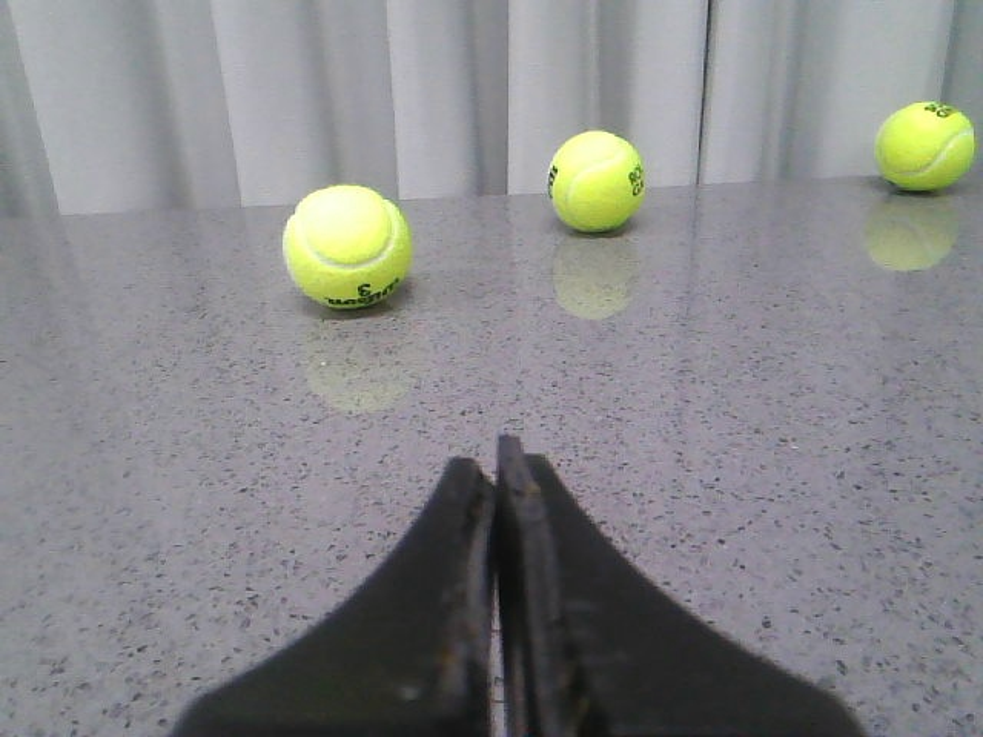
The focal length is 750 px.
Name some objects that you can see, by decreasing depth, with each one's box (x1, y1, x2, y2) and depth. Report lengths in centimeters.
- yellow tennis ball: [875, 101, 975, 190], 55.1 cm
- yellow tennis ball: [547, 131, 645, 232], 49.4 cm
- yellow tennis ball: [283, 184, 412, 309], 38.2 cm

